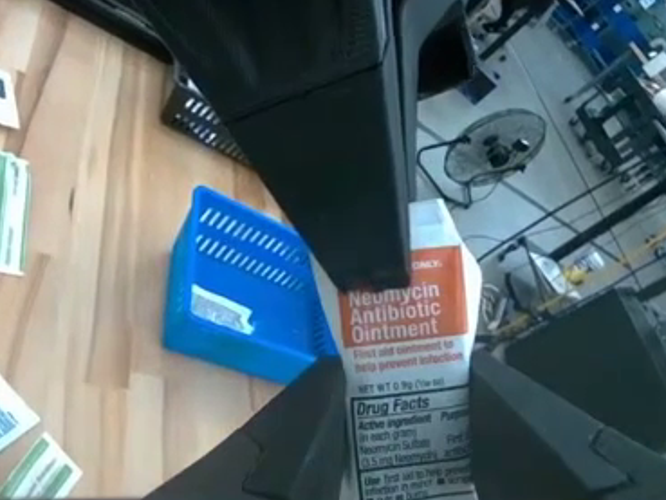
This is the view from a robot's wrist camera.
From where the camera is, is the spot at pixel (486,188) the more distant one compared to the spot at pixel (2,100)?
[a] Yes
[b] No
[a] Yes
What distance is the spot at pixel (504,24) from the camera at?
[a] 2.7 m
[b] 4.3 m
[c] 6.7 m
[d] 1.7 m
[b] 4.3 m
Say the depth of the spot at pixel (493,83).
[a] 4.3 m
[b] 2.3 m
[a] 4.3 m
